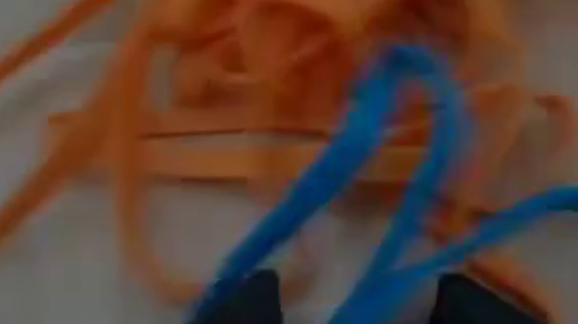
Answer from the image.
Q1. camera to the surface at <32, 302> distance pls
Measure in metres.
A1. 0.127 metres

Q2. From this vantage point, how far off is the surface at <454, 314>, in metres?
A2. 0.089 metres

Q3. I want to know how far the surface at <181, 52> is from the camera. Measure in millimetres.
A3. 130 millimetres

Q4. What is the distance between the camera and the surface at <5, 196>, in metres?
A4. 0.138 metres

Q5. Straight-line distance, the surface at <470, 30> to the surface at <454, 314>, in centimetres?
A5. 5.5 centimetres

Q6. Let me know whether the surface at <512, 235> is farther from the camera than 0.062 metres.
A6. Yes

